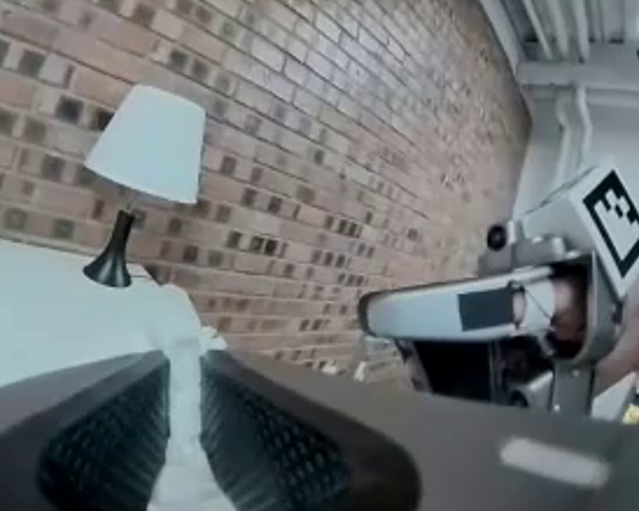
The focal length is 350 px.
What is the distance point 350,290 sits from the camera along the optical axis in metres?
1.447

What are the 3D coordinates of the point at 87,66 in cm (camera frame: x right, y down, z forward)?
(-41.7, -35.4, 49.6)

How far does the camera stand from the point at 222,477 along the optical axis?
0.103m

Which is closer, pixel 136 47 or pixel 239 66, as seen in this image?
pixel 136 47

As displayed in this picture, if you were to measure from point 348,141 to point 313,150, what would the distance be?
168mm

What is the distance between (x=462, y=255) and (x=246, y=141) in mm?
1883

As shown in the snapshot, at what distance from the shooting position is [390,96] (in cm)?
126.0

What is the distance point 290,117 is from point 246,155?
179mm

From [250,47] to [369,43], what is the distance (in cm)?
51.1

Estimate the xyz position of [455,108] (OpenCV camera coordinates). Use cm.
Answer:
(70.2, -67.5, 171.6)

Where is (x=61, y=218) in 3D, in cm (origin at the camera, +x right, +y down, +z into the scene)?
(-49.7, -5.6, 56.6)

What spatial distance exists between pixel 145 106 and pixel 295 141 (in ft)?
1.773

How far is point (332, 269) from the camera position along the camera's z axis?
4.278ft

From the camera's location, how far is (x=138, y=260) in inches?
28.87

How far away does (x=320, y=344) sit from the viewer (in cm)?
142.4

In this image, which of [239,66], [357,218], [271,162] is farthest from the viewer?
[357,218]

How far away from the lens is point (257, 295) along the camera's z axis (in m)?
1.065

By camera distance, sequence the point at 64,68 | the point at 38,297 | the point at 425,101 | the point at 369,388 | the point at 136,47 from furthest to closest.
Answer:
the point at 425,101 → the point at 136,47 → the point at 64,68 → the point at 38,297 → the point at 369,388

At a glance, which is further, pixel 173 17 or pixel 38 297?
pixel 173 17

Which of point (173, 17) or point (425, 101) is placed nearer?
point (173, 17)

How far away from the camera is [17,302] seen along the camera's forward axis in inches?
14.15

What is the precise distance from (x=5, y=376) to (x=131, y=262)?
0.503m

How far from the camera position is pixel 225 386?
0.099 m
